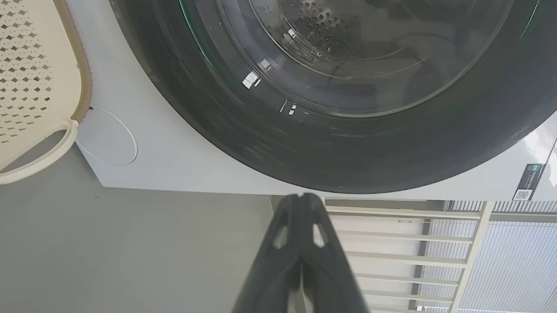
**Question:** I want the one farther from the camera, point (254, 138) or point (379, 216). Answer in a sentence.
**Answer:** Point (379, 216) is the more distant one.

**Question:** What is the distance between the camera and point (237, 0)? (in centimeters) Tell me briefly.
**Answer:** 35.0 cm or so.

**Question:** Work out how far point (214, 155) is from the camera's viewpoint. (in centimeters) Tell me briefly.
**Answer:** Roughly 47.6 cm from the viewpoint.

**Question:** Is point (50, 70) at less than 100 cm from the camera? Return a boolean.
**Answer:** true

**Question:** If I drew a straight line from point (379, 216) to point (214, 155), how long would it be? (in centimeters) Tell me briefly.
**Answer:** Somewhere around 125.7 cm.

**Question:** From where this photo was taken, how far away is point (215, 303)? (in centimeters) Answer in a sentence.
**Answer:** Its depth is about 105.4 cm.

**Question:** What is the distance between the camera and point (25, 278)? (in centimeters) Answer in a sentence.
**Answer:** Its depth is about 46.7 cm.

